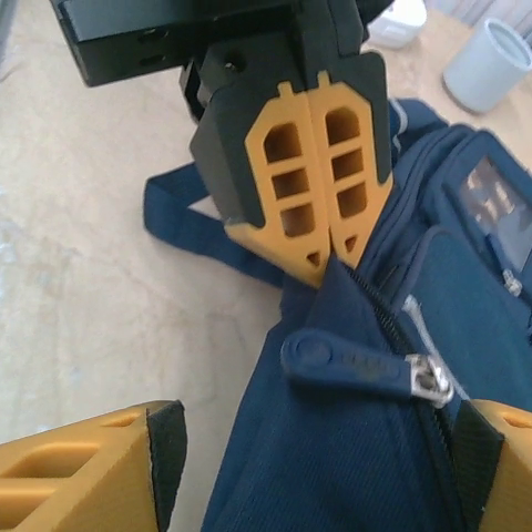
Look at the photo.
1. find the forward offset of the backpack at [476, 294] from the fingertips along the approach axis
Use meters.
0.119m forward.
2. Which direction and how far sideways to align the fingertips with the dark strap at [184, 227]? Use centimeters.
Best guess: 8.0cm left.
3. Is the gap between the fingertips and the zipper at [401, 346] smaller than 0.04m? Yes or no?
Yes
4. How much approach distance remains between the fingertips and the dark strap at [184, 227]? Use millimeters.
Around 165mm to go.
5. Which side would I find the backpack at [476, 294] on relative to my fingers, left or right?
The backpack at [476, 294]? right.
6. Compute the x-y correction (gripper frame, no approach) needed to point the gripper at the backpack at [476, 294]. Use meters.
Move 0.076m right and 0.035m down.
